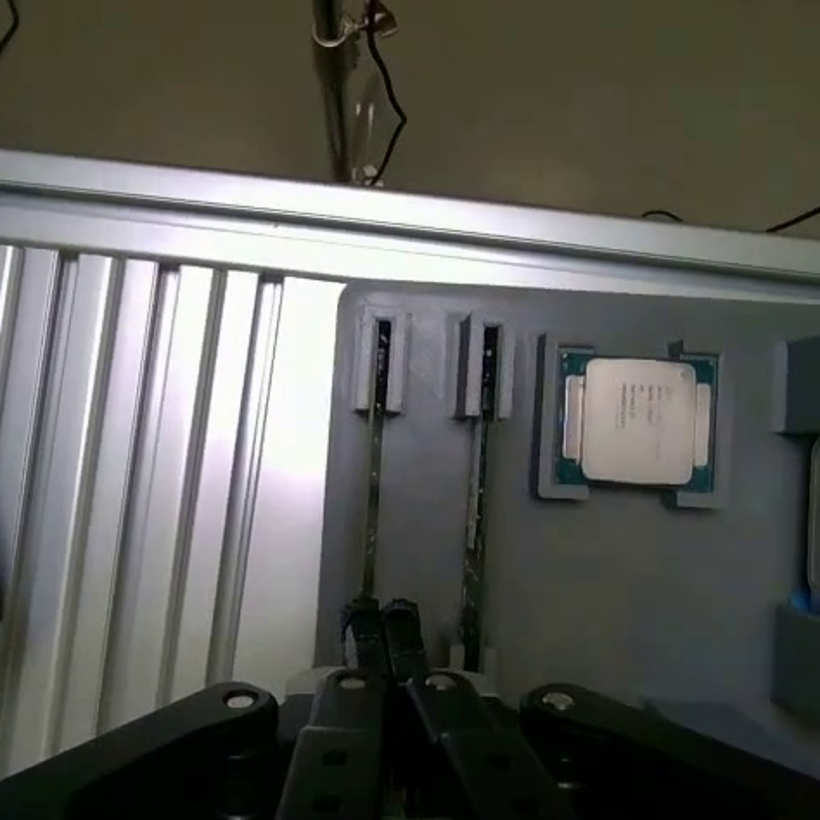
the square silver processor chip depth from viewpoint:
228 mm
object width the square silver processor chip:
39 mm
